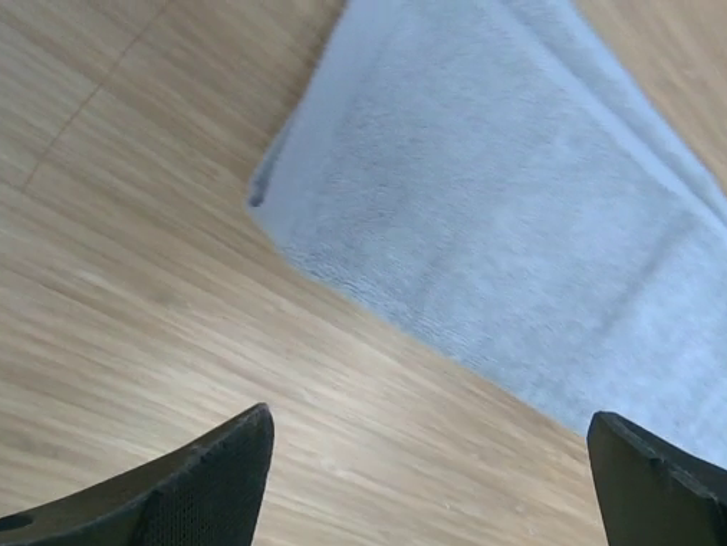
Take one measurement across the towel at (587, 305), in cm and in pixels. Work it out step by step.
Actual span: about 13.4 cm
Endpoints: (530, 403), (682, 144)
Span in the image = sqrt((682 - 530)^2 + (403 - 144)^2) = 300 px
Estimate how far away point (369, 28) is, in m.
0.184
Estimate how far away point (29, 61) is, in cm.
15.5
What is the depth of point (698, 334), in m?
0.294
